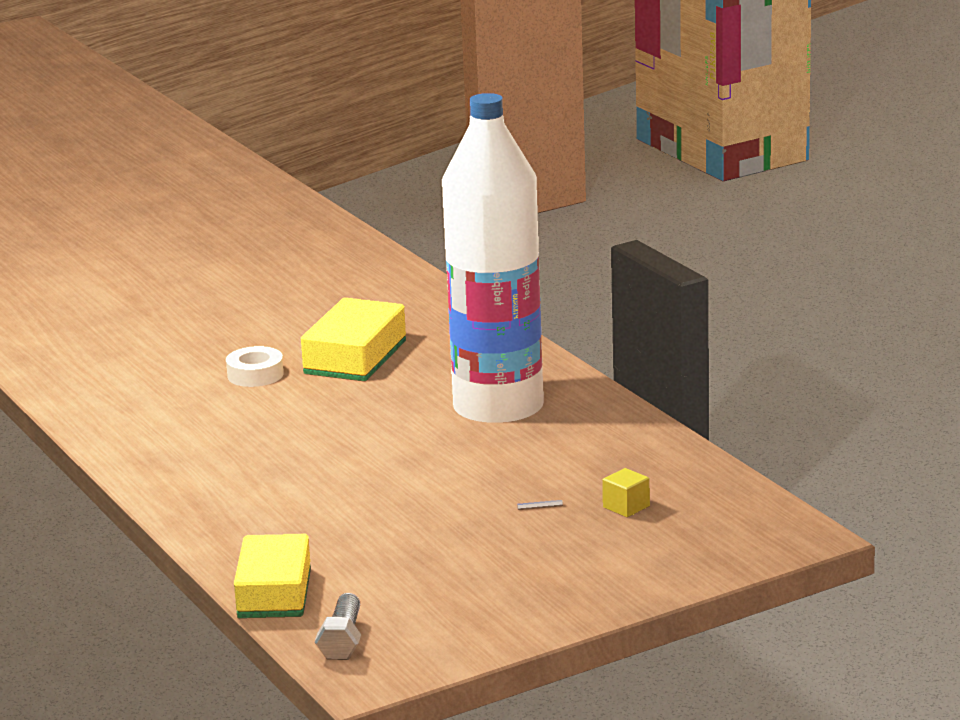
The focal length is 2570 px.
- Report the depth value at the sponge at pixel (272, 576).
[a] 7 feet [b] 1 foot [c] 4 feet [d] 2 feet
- a
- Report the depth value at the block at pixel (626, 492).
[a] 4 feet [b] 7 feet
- b
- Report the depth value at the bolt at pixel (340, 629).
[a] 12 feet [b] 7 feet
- b
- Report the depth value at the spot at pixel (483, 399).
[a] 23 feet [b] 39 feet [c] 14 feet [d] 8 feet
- d
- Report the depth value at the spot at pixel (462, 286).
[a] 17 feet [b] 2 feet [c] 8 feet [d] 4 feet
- c
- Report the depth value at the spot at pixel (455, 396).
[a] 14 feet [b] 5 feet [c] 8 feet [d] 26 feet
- c
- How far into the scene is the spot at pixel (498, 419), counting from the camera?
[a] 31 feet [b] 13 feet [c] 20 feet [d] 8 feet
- d
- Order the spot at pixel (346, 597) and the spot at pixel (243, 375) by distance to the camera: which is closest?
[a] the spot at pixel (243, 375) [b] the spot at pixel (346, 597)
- b
